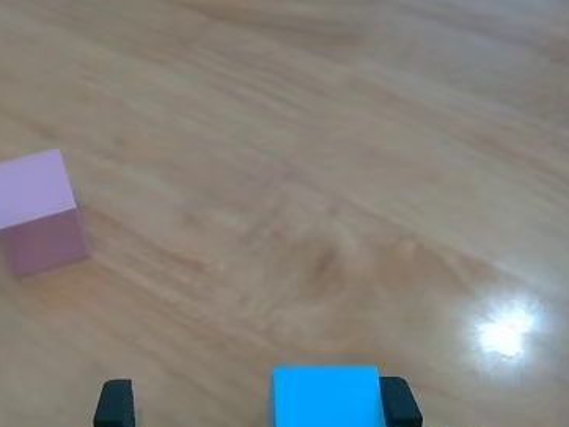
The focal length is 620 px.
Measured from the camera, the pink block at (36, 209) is twenty centimetres away.
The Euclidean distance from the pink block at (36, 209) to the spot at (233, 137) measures ten centimetres.
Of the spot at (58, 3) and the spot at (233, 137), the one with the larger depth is the spot at (58, 3).
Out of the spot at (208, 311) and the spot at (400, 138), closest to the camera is the spot at (208, 311).
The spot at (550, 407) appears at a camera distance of twenty-one centimetres.
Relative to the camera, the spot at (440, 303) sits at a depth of twenty-three centimetres.
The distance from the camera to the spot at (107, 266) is twenty-three centimetres.
